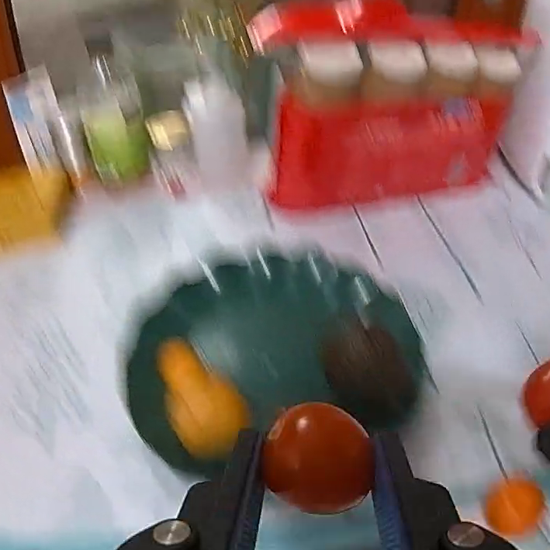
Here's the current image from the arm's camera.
A grasp on the cherry tomato at (314, 454) requires a jaw opening of about 27 mm.
The Euclidean distance from the cherry tomato at (314, 454) to the green wavy plate at (258, 314) measures 318 mm.
Seen from the camera, the cherry tomato at (314, 454) lies at a depth of 105 mm.
